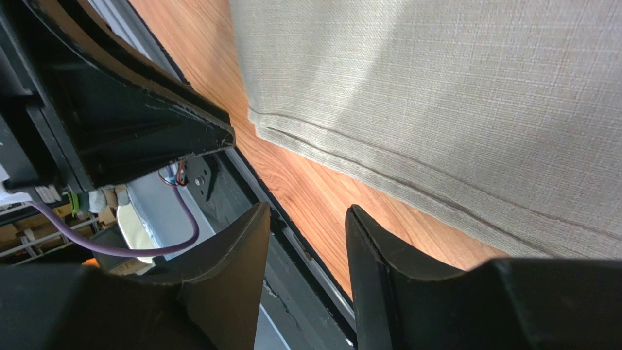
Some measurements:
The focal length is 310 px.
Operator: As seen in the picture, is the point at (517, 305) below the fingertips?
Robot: Yes.
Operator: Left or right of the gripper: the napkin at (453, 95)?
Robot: Right.
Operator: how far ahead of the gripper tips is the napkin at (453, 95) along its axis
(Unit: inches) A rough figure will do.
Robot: 1 inch.
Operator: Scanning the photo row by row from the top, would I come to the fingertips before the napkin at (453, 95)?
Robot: No.
